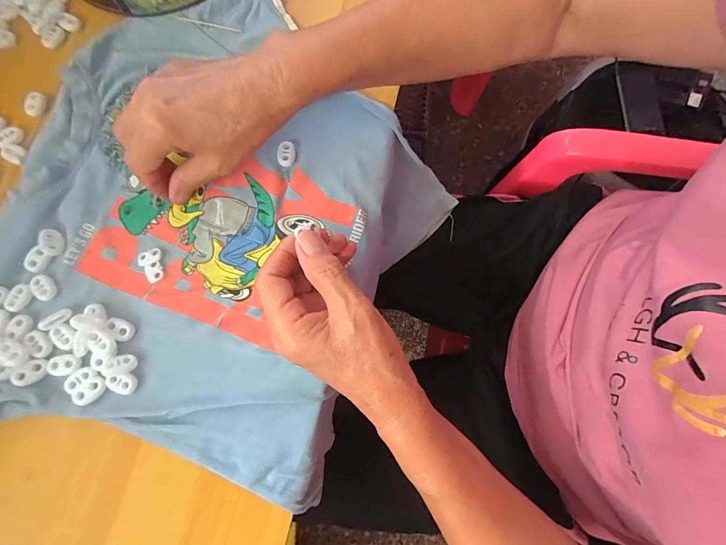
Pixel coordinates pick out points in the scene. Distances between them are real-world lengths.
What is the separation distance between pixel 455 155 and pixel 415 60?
68.1 centimetres

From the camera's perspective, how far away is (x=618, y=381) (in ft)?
0.776

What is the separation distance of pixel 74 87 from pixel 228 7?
157 millimetres

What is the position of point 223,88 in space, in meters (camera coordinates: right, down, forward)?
(-0.090, -0.118, 0.232)

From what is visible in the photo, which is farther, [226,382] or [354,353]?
[226,382]

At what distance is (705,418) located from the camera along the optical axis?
181mm

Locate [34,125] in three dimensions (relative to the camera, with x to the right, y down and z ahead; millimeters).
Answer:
(-288, -129, 317)

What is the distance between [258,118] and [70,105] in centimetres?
19.9

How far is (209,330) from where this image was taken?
0.921ft

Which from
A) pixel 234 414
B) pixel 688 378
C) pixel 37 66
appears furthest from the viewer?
pixel 37 66

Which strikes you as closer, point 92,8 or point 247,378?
point 247,378

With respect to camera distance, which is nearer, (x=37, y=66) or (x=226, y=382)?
(x=226, y=382)

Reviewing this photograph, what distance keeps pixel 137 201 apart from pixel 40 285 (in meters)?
0.096

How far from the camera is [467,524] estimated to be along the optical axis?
227 mm

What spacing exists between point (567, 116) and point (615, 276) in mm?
451

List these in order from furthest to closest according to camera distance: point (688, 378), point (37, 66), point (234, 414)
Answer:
point (37, 66) > point (234, 414) > point (688, 378)

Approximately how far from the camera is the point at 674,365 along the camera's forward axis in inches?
7.92

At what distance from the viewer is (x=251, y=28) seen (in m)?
0.343

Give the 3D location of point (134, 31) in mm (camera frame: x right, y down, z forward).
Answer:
(-215, -227, 339)

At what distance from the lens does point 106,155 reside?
31.0cm

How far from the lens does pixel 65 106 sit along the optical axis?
0.310 metres

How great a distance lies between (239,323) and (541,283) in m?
0.291

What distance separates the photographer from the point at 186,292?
0.939 ft
